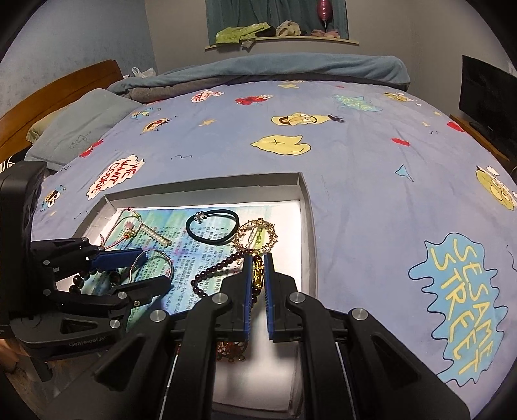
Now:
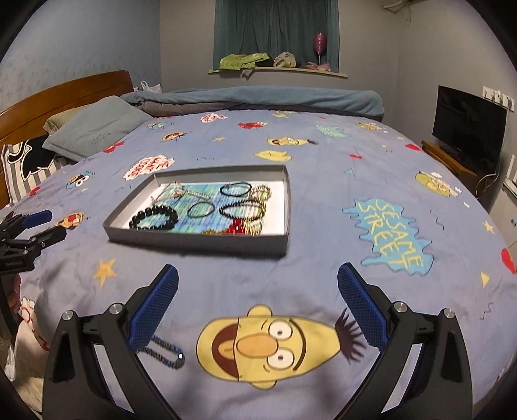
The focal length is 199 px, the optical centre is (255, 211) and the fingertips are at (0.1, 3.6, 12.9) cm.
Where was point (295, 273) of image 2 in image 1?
out of view
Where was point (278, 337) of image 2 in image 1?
out of view
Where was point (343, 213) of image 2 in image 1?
[412, 279]
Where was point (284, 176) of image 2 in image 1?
[301, 194]
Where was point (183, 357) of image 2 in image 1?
out of view
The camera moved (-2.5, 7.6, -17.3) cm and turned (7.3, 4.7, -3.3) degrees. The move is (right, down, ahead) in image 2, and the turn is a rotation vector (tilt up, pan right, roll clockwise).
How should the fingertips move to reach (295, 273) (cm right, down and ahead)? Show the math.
Match in image 1: out of view, so can't triangulate
Depth by eye ~ 20.6 cm
Right of the camera ~ 4.4 cm
Down from the camera ~ 6.7 cm
From the fingertips = (right, down, depth) - fingertips = (4.4, 6.7, 20.6) - (0.1, 3.6, 12.9) = (4.3, 3.1, 7.7) cm
Between the fingers? no
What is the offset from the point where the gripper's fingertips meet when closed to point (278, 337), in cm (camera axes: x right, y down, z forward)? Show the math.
Match in image 1: out of view, so can't triangulate
Depth by eye ~ 15.8 cm
Right of the camera ~ 2.1 cm
Down from the camera ~ 11.8 cm
From the fingertips = (right, down, depth) - fingertips = (2.1, 11.8, 15.8) - (0.1, 3.6, 12.9) = (2.0, 8.2, 2.9) cm
Between the fingers? no
